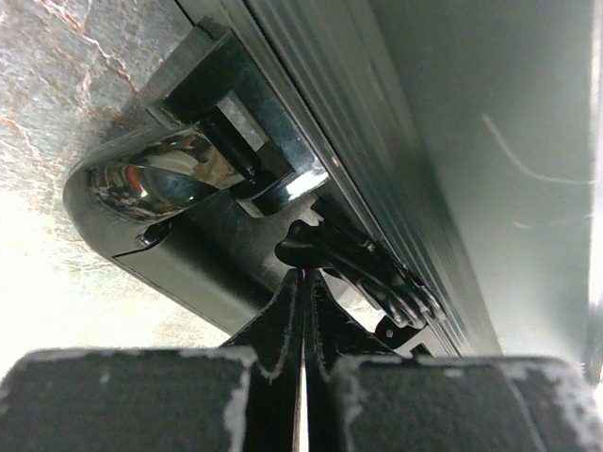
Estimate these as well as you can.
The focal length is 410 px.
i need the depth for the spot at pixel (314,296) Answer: 11.2 cm
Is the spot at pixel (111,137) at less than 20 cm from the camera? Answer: Yes
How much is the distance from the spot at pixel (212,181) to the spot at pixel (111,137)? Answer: 4.3 cm
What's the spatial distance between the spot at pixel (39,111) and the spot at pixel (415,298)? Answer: 10.3 cm
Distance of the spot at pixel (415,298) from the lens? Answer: 10.2 cm
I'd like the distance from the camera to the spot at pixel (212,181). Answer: 8.5 cm
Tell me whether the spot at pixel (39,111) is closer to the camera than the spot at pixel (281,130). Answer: No
